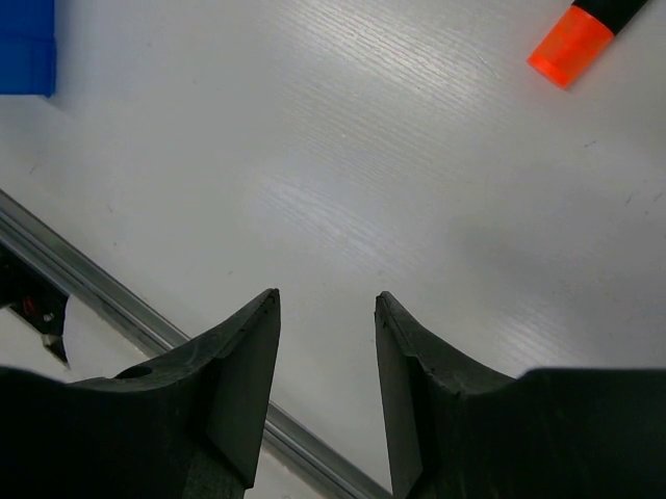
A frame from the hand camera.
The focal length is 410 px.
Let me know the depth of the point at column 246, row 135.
Estimated at 33.0 centimetres.
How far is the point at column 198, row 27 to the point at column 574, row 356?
Somewhere around 36.7 centimetres.
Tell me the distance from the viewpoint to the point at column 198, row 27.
31.7 centimetres, roughly.
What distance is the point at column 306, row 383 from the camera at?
38.7 centimetres from the camera.
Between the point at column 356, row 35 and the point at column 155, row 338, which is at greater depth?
I'd go with the point at column 155, row 338.
